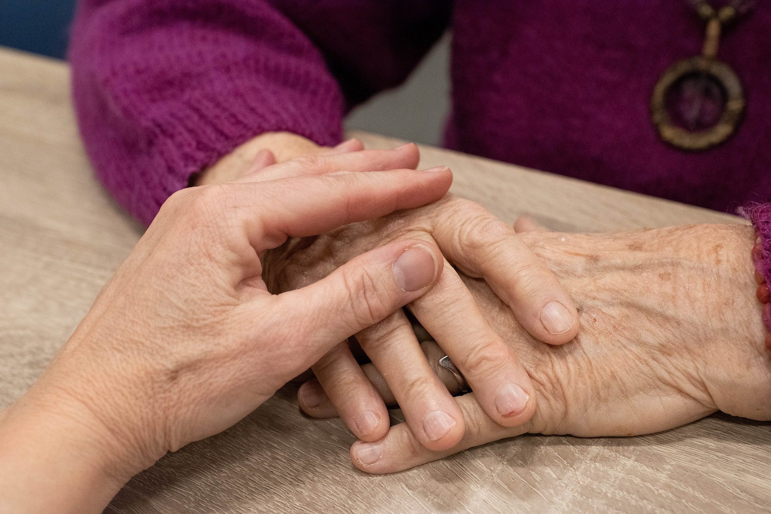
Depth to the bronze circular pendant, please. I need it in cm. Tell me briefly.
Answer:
36.8 centimeters or so.
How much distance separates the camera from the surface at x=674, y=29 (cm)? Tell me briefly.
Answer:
Looks like 36.8 centimeters.
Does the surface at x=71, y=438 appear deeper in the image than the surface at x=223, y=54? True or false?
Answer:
False.
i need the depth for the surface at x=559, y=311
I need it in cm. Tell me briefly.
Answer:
Somewhere near 26.9 centimeters.
